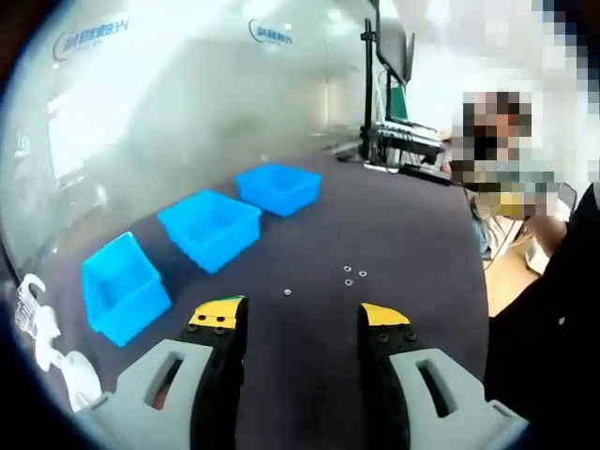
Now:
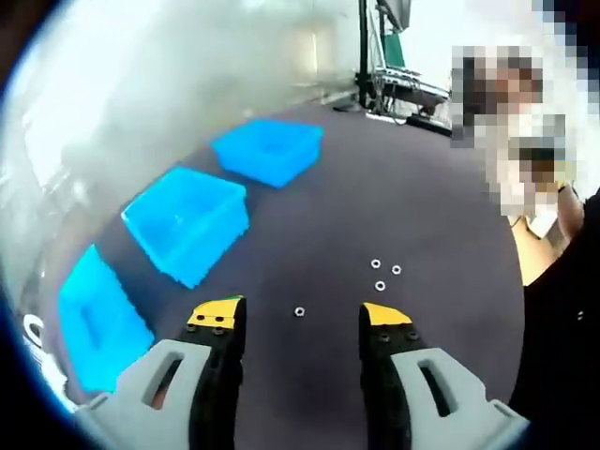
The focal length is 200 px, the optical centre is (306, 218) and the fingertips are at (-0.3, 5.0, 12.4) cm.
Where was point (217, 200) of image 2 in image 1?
[238, 217]
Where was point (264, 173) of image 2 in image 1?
[274, 204]
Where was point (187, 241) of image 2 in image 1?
[212, 240]
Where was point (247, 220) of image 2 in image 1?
[259, 234]
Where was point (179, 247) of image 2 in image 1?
[205, 243]
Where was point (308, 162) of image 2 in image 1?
[310, 200]
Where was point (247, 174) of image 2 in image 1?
[260, 205]
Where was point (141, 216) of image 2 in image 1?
[176, 218]
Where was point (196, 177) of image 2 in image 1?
[222, 198]
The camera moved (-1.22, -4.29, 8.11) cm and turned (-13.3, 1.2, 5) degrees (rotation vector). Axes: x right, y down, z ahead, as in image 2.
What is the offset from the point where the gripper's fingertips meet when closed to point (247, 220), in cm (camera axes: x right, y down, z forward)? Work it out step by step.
In image 1: (259, 234)
Lens distortion: small
With the camera's turn undone = (259, 234) rotated by (13.3, -1.2, -5) degrees = (254, 192)
Shift in y = 192 - 220 = -28 px
Pixels from centre = 192 - 218 = -26 px
Depth = (focal length · move down - pixels from centre · move ahead) / shift = (200 · (-4.29) - (-26) · 8.11) / (-28) = (-858 - (-210.86)) / (-28) = -647.14 / (-28) = 23.1 cm
Right of the camera ≈ -7.0 cm
Down from the camera ≈ 0.3 cm
Offset = (right, down, depth) - fingertips = (-7.0, 0.3, 23.1) - (-0.3, 5.0, 12.4) = (-6.7, -4.7, 10.7) cm
Is that point where the fingertips would close? no
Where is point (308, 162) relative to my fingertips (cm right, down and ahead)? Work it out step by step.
In image 1: (310, 200)
Lens distortion: too large to triangulate
Estimated depth ≈ 32.4 cm
Right of the camera ≈ 0.5 cm
Down from the camera ≈ -9.2 cm
Offset = (right, down, depth) - fingertips = (0.5, -9.2, 32.4) - (-0.3, 5.0, 12.4) = (0.8, -14.2, 20.0) cm
Is that point where the fingertips would close? no
